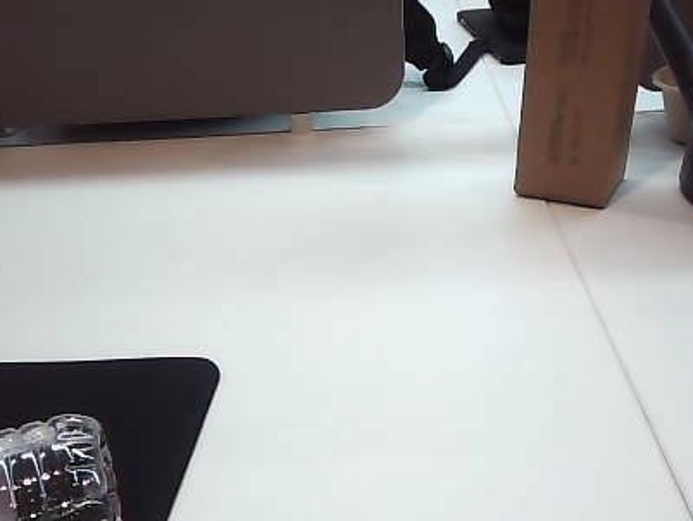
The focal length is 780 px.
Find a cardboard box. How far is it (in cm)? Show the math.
Location: (583, 45)
Edges: (530, 40), (645, 50)
Span in the image = sqrt((645 - 530)^2 + (50 - 40)^2) = 115 px
Real span ≈ 7.4 cm
Depth = focal length * real span / span in the image = 780 * 7.4 / 115 = 50.2 cm
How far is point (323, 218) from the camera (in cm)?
57.2
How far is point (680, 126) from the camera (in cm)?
64.8
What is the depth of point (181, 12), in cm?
70.2
